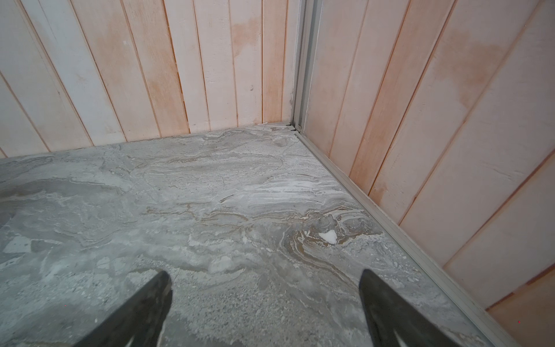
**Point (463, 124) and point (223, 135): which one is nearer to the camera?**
point (463, 124)

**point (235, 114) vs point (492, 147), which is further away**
point (235, 114)

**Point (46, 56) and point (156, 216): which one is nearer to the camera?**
point (156, 216)

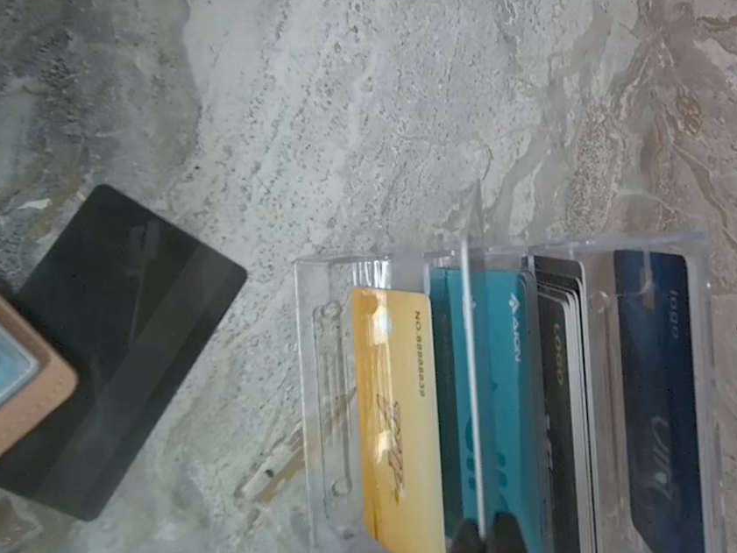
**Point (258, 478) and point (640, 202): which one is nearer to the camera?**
point (258, 478)

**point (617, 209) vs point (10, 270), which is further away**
point (617, 209)

